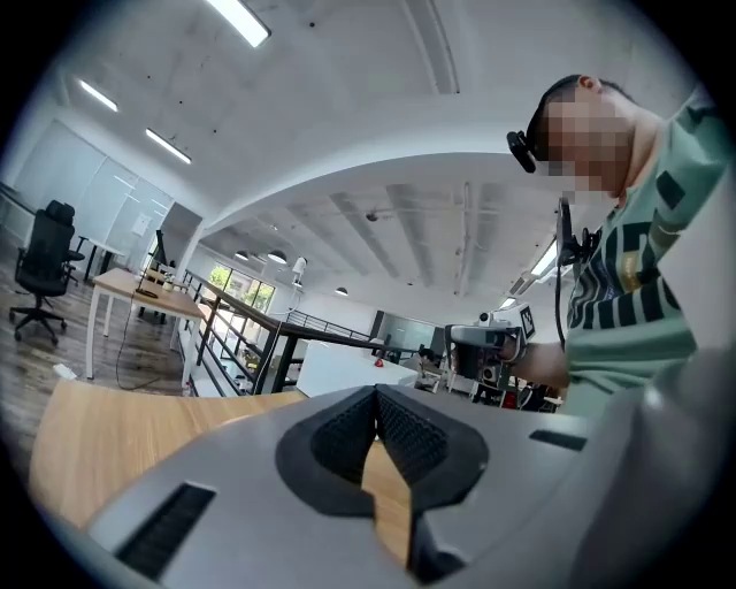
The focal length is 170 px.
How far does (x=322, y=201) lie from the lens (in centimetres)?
377.7

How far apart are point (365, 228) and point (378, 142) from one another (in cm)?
354.5

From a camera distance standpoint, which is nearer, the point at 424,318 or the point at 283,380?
the point at 283,380

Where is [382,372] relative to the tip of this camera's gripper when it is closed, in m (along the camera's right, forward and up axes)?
(0.034, 0.480, -0.210)

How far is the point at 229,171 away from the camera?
2.888m

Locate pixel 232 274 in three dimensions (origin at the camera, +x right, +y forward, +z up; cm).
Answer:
(-600.5, 638.9, 104.5)

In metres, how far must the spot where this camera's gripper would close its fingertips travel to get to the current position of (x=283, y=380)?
1.193

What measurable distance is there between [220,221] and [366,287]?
5.513 meters

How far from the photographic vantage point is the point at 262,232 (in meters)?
5.999

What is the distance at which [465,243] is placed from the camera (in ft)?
10.567

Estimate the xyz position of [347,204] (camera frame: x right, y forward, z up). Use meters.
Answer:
(-0.530, 3.756, 2.207)

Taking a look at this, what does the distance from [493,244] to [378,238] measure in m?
2.932

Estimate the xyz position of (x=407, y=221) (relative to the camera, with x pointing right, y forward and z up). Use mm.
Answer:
(810, 3561, 1679)

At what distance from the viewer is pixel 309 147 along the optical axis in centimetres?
176.9

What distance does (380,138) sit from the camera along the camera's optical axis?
110.4 centimetres

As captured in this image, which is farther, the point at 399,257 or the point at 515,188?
the point at 399,257

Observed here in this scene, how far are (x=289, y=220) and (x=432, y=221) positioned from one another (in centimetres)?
413.2

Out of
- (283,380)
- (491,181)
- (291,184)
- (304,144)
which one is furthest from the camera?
(304,144)

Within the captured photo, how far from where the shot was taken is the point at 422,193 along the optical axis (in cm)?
270.4

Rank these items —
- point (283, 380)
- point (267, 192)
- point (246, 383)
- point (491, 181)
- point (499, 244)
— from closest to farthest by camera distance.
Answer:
point (491, 181) < point (283, 380) < point (267, 192) < point (499, 244) < point (246, 383)

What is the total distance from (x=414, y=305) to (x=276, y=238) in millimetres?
6039

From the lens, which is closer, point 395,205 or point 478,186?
point 478,186

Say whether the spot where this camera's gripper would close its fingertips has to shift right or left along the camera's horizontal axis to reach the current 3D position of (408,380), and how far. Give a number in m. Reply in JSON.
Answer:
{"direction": "right", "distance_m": 0.151}

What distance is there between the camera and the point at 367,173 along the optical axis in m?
1.056

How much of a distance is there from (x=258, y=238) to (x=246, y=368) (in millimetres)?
7636

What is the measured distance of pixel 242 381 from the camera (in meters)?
4.704

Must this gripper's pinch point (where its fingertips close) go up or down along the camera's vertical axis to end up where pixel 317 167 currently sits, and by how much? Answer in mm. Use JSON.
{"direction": "up", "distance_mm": 1259}
